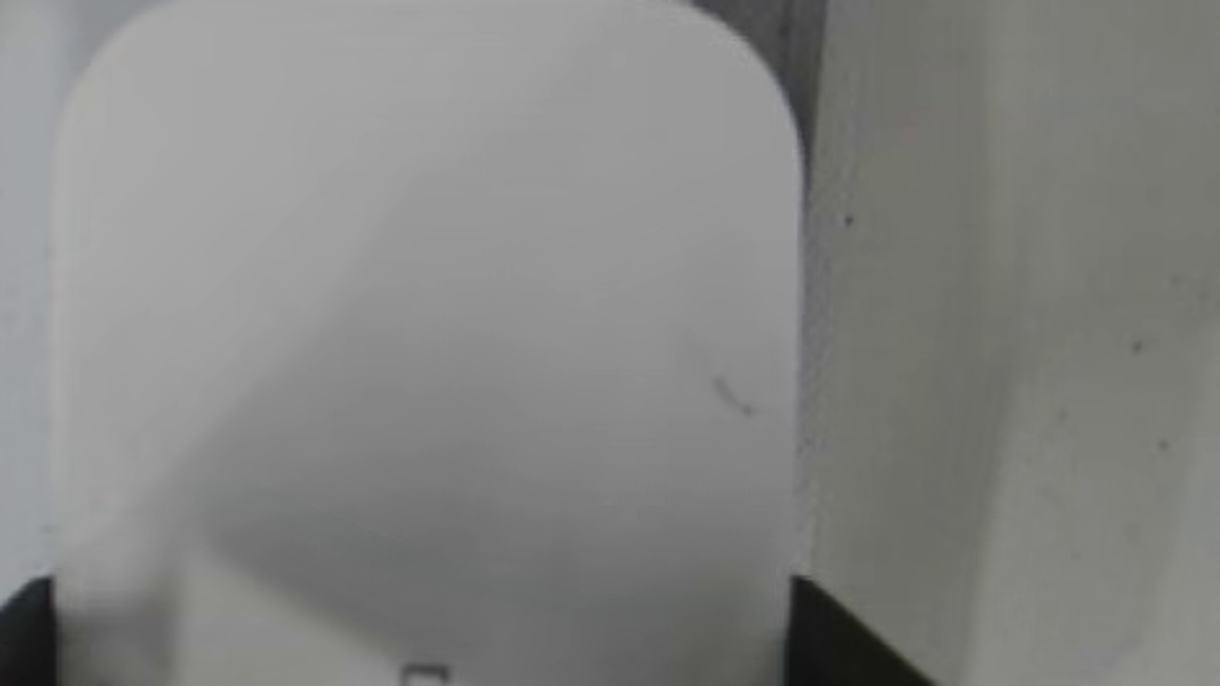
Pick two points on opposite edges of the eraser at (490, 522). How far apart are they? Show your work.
Actual size ≈ 6.0 cm
Endpoints: (60, 522), (793, 522)
Size in the image = 793 - 60 = 733 px
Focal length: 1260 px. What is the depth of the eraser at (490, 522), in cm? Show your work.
Depth = focal length × actual size / size in the image = 1260 × 6.0 / 733 = 10.3 cm
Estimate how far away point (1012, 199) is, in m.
0.143
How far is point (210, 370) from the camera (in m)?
0.102
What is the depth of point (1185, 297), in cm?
14.6
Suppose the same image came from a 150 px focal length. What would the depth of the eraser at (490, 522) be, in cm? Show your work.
Depth = focal length × actual size / size in the image = 150 × 6.0 / 733 = 1.2 cm
